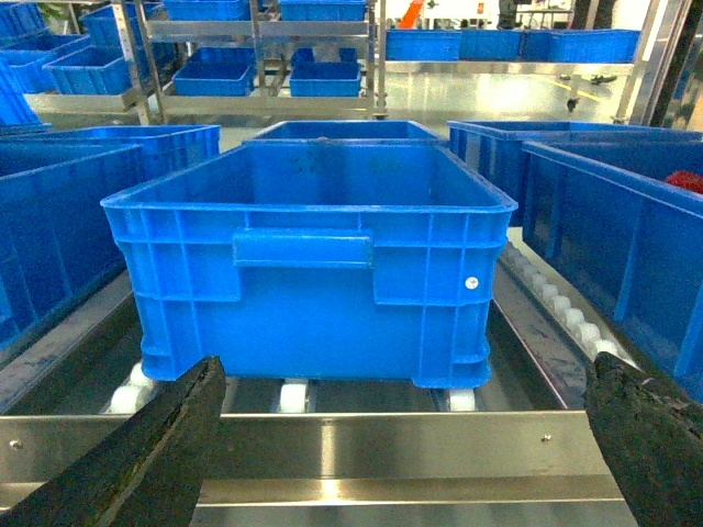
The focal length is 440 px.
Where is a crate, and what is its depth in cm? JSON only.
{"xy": [291, 258], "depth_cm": 32.1}
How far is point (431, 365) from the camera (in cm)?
37.6
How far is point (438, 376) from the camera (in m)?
0.380
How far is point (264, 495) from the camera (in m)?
0.352
